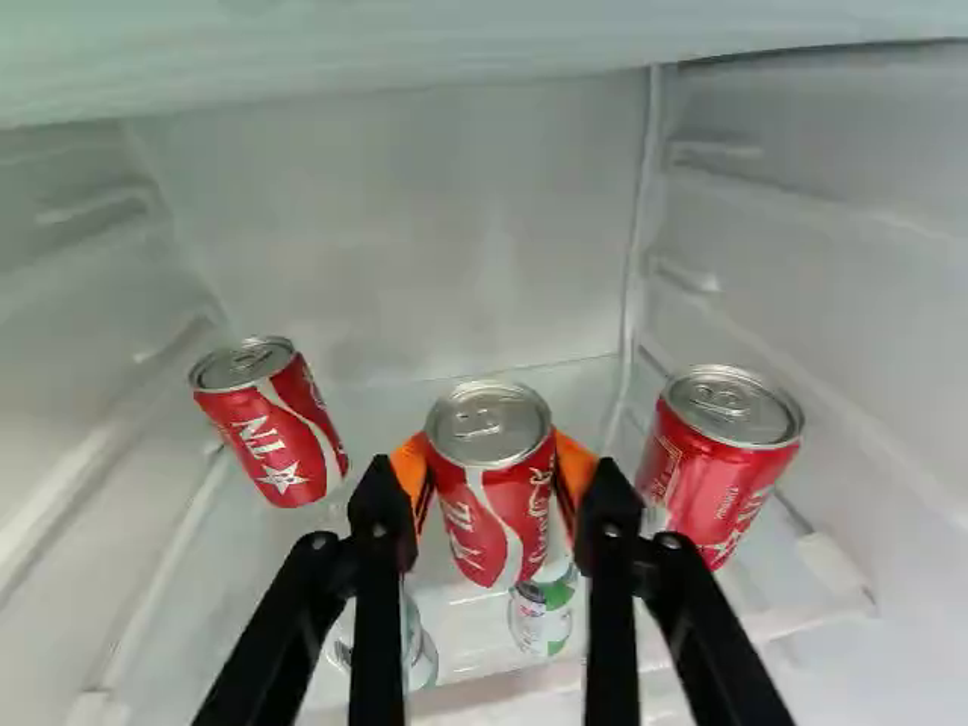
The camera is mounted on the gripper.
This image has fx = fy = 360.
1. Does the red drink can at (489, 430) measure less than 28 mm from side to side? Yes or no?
no
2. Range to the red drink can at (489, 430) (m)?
roughly 0.152 m
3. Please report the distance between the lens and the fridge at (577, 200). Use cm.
roughly 30.9 cm
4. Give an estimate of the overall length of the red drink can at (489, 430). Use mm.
roughly 105 mm
